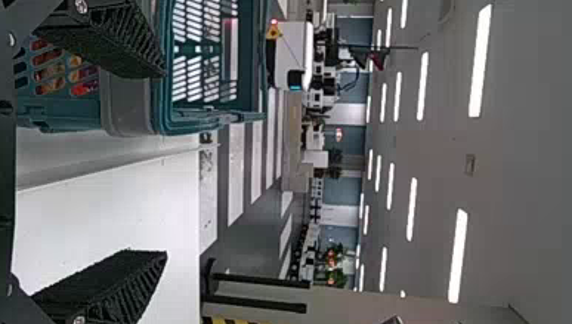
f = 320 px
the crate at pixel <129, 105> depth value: 0.6 ft
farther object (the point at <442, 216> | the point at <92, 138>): the point at <442, 216>
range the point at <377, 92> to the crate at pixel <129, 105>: 35.5 ft
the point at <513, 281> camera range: 9.3 ft
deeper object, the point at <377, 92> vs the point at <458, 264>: the point at <377, 92>
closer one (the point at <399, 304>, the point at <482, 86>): the point at <399, 304>
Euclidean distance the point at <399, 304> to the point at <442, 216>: 7.5 ft
